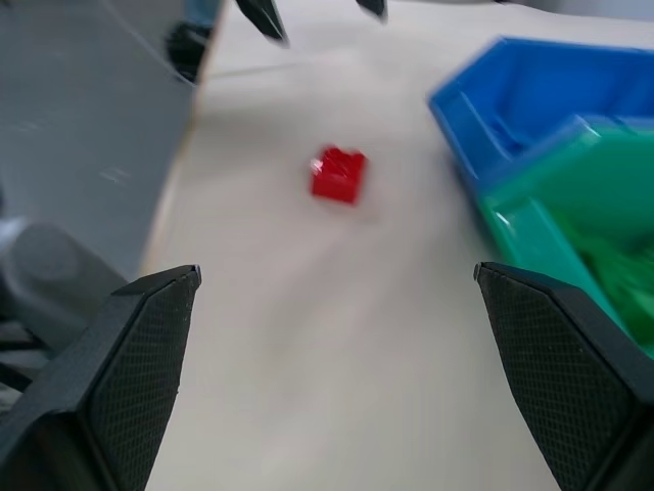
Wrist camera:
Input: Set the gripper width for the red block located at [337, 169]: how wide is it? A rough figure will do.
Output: Around 34mm.
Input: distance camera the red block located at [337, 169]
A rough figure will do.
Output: Around 266mm.
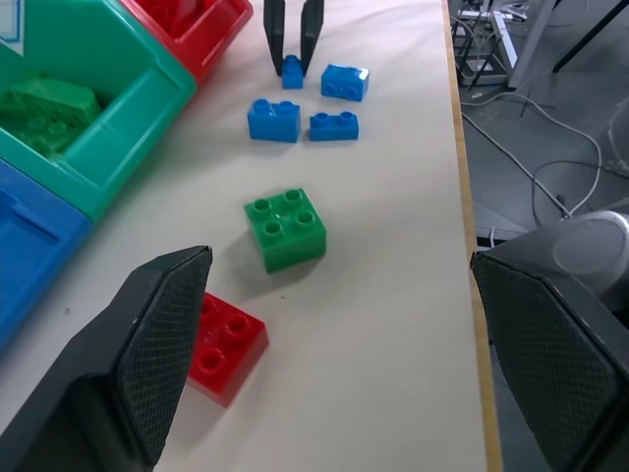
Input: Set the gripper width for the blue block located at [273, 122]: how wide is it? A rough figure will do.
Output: Around 24mm.
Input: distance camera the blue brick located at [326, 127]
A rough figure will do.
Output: Around 258mm.
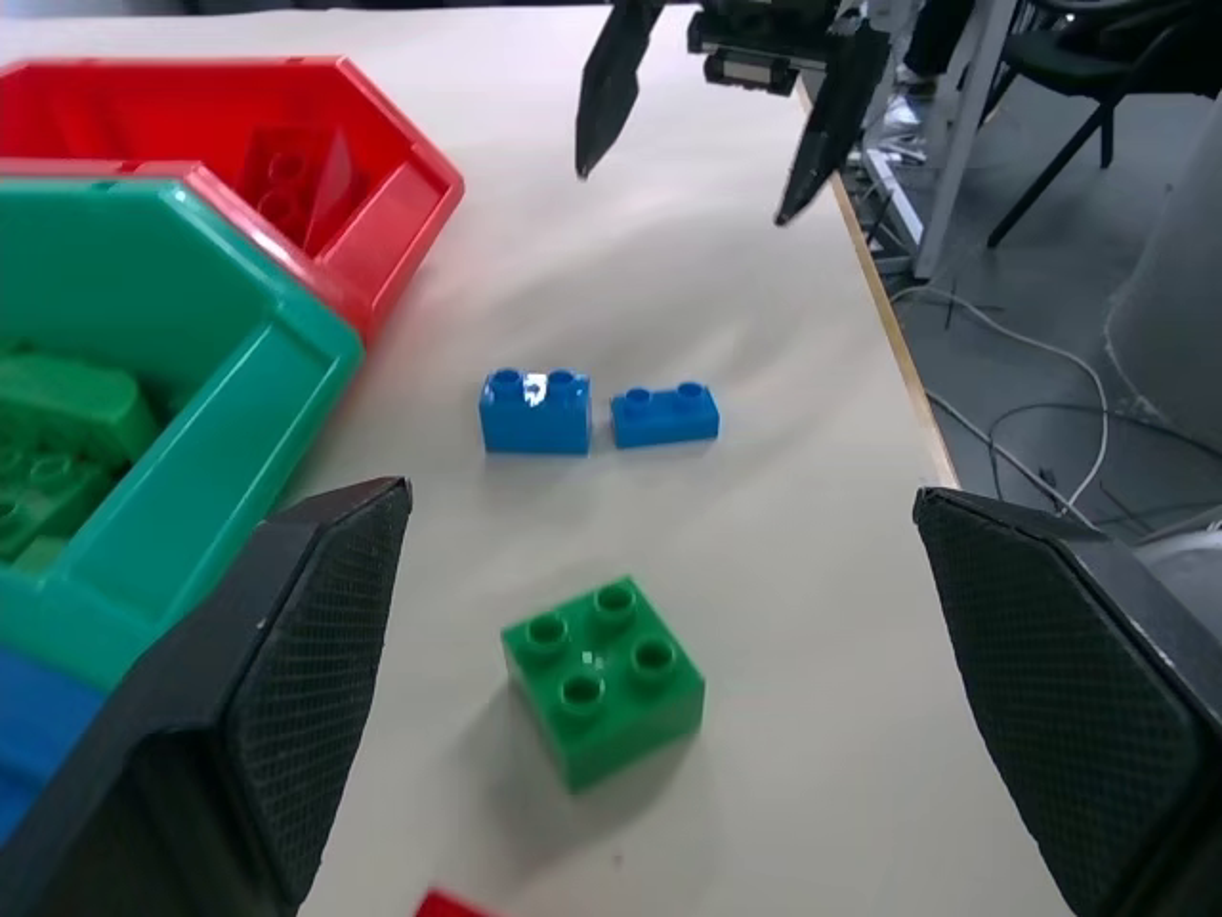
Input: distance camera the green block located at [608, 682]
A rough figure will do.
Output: Around 156mm.
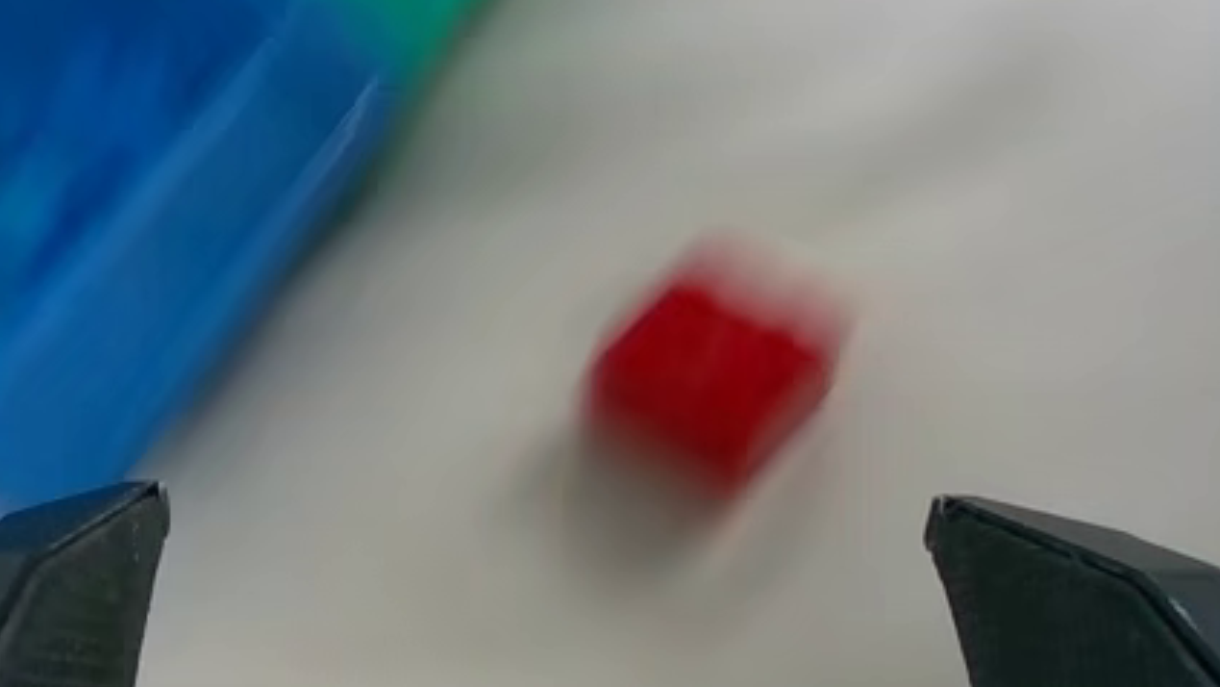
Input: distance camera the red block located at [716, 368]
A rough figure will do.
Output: Around 190mm.
